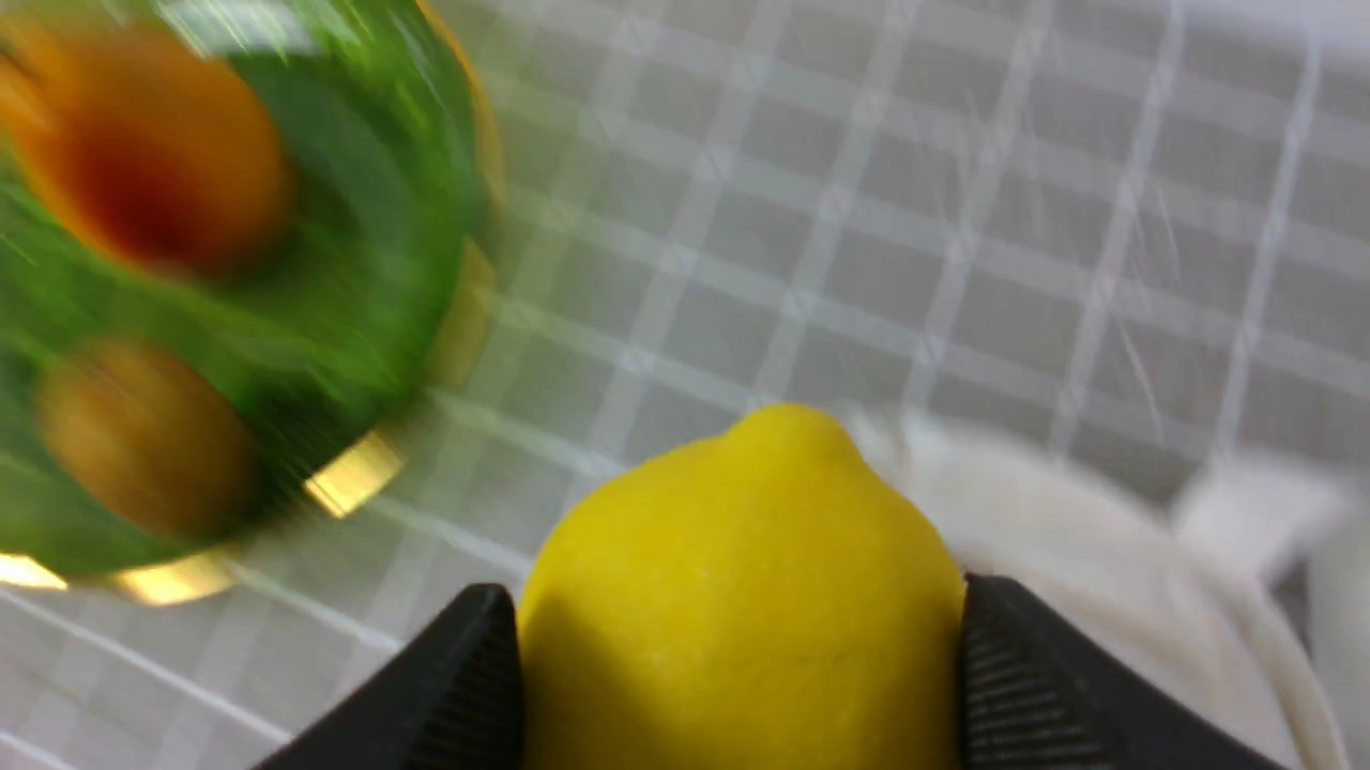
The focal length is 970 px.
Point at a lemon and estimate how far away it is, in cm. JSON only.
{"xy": [740, 611], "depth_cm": 9.9}
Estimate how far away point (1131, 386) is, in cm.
32.6
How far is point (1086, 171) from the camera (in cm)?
34.9
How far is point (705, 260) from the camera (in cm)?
35.3
